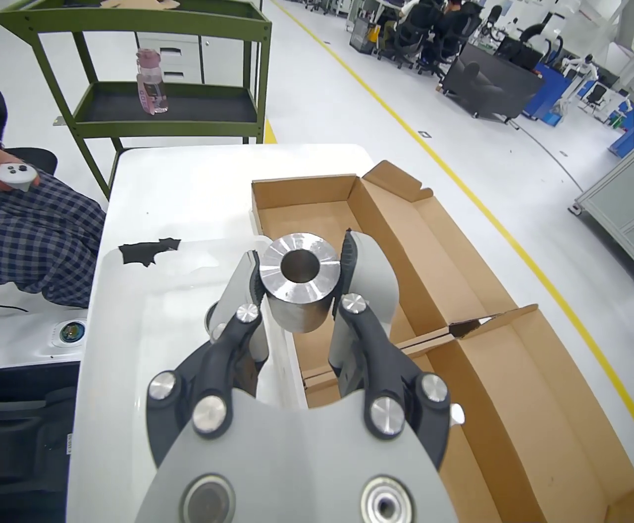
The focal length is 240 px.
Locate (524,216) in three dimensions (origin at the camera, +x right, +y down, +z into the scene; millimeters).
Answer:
(1690, -271, 1742)

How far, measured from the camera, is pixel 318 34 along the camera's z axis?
368.4 cm

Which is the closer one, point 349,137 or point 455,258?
point 455,258

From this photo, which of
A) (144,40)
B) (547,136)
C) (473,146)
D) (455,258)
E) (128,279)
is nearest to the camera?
(128,279)

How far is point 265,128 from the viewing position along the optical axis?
1.778 meters

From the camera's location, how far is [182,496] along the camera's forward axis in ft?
0.139

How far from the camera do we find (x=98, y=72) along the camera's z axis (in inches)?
70.20

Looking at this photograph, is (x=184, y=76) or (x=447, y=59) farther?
(x=447, y=59)

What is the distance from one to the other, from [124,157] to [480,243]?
1777 millimetres

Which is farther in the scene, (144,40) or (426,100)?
(426,100)

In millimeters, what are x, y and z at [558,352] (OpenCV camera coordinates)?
(426, 174, 363)

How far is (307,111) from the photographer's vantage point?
2.049m

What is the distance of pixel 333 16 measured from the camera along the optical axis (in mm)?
4679

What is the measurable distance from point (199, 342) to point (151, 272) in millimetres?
112

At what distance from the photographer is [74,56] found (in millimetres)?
1931

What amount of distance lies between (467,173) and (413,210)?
185.5cm

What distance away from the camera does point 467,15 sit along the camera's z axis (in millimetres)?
2831

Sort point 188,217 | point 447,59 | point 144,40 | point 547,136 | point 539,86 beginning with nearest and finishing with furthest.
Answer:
point 188,217, point 144,40, point 539,86, point 547,136, point 447,59

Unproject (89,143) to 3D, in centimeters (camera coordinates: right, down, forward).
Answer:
(-128.7, -62.9, 131.8)

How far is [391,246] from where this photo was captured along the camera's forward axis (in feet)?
1.309

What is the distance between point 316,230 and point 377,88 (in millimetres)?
3029

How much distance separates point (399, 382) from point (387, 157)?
2026mm

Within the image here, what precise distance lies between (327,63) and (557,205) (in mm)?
2974
